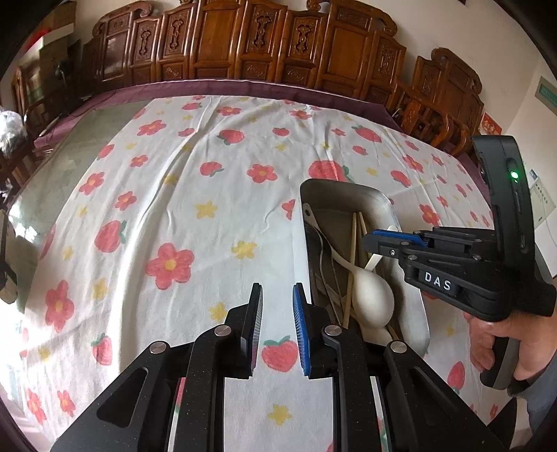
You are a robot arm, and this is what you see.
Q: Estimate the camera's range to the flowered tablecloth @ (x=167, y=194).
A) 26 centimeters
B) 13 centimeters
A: A
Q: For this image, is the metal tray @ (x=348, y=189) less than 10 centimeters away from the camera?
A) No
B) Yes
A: A
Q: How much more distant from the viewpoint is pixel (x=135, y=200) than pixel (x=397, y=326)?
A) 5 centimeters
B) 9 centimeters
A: A
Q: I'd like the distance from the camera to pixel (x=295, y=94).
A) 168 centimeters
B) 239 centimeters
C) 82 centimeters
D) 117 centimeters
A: C
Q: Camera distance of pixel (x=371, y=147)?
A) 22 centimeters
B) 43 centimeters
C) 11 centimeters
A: B
